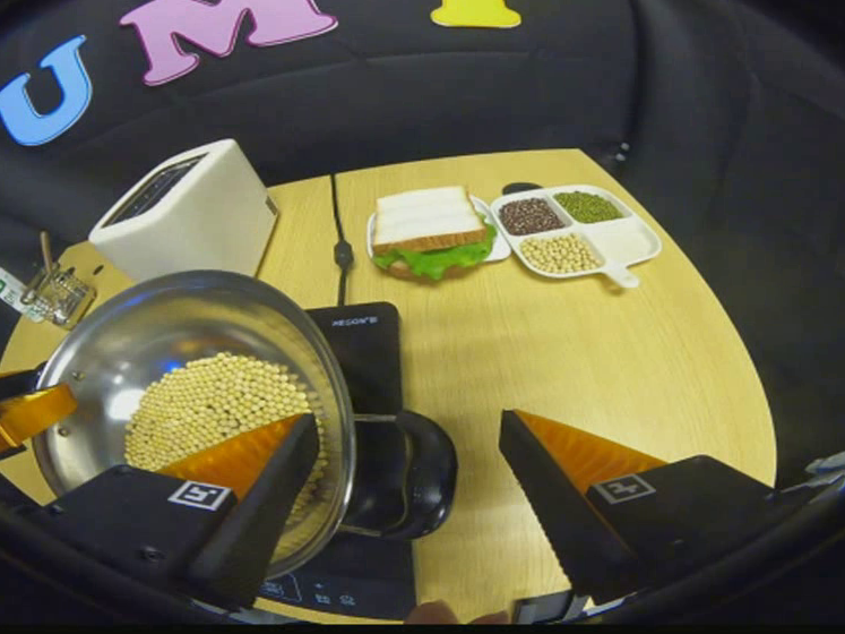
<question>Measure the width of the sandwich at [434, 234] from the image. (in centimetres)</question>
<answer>10.6cm</answer>
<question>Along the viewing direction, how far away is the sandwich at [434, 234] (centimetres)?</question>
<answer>28.6cm</answer>
